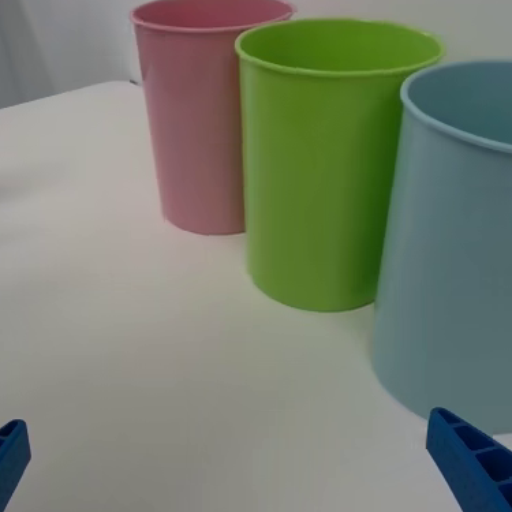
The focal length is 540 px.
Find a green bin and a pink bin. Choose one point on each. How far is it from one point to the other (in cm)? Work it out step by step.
Green bin: at (328, 180), depth ~ 41.1 cm
Pink bin: at (205, 126), depth ~ 52.1 cm
Gap across the image ~ 12.2 cm
Depth gap = 52.1 - 41.1 = 11.0 cm
Distance = sqrt(gap across the image**2 + depth gap**2) = sqrt(12.2**2 + 11.0**2) = 16.4 cm
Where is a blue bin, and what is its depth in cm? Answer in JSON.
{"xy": [478, 249], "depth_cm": 30.6}
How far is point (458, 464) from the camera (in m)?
0.120
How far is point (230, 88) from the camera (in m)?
0.495
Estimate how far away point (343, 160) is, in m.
0.398
